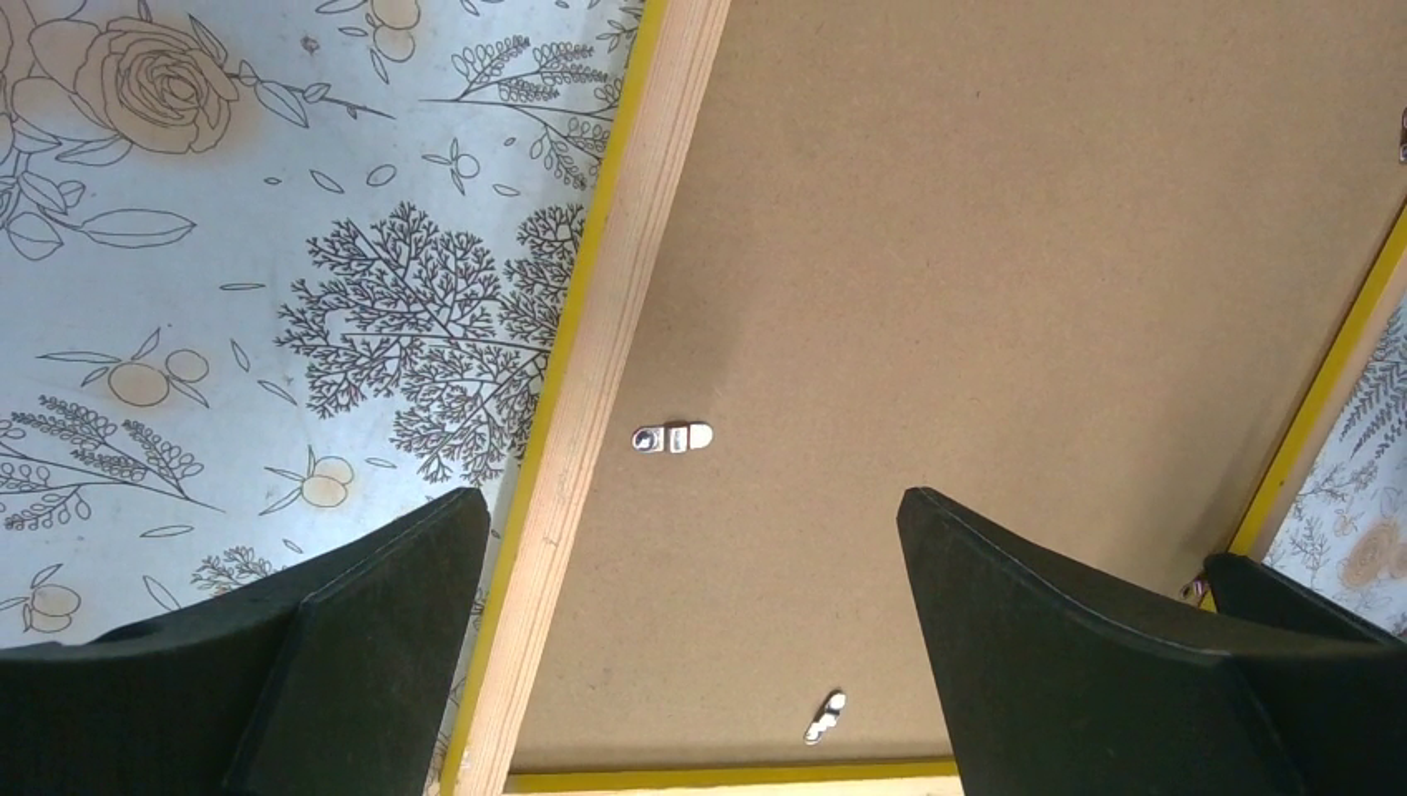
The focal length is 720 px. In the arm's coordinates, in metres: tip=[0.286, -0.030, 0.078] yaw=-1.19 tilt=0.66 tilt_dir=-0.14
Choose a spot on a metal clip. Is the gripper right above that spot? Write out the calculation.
Metal clip: at (676, 438)
Where the gripper would land: (619, 407)
Offset right in the picture ≈ 0.017 m
Offset up in the picture ≈ -0.011 m
Picture right, in the arm's axes = (cos(yaw), sin(yaw)) = (cos(-1.19), sin(-1.19)) = (0.372, -0.928)
Picture up, in the arm's axes = (-sin(yaw), cos(yaw)) = (0.928, 0.372)
Move = offset right × picture right + offset up × picture up = 0.017 × (0.372, -0.928) + (-0.011) × (0.928, 0.372) = (-0.004, -0.020) m
New position = tip + move = (0.286, -0.030) + (-0.004, -0.020) = (0.282, -0.050) m
Distance to move = √((-0.004)² + (-0.020)²) = 0.02040 m
Lined up (within 0.02 m)? 0.02040 ≥ 0.02, so no
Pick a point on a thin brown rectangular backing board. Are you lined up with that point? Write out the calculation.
Thin brown rectangular backing board: at (1032, 214)
Where the gripper would land: (619, 407)
Offset right in the picture ≈ 0.141 m
Offset up in the picture ≈ 0.053 m
Picture right, in the arm's axes = (cos(yaw), sin(yaw)) = (cos(-1.19), sin(-1.19)) = (0.372, -0.928)
Picture up, in the arm's axes = (-sin(yaw), cos(yaw)) = (0.928, 0.372)
Move = offset right × picture right + offset up × picture up = 0.141 × (0.372, -0.928) + 0.053 × (0.928, 0.372) = (0.102, -0.111) m
New position = tip + move = (0.286, -0.030) + (0.102, -0.111) = (0.388, -0.141) m
Distance to move = √(0.102² + (-0.111)²) = 0.151 m
Lined up (within 0.02 m)? 0.151 ≥ 0.02, so no
